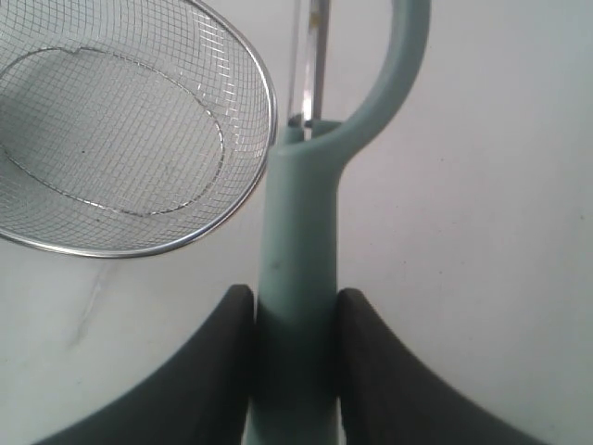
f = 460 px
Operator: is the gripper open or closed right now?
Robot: it's closed around a handle.
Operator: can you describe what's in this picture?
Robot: a black two-fingered gripper is holding a grey-green handle that has a loop and a metal rod at its far end. a round wire mesh strainer or basket sits at the upper left. everything is over a plain, pale grey surface.
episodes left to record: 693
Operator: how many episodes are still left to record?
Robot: there are 693 episodes left to record.
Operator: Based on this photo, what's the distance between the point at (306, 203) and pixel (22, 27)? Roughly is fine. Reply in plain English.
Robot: It comes to 41cm.
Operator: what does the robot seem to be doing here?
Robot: holding or moving a kitchen utensil
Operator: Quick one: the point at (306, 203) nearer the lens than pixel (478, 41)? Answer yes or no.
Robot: yes
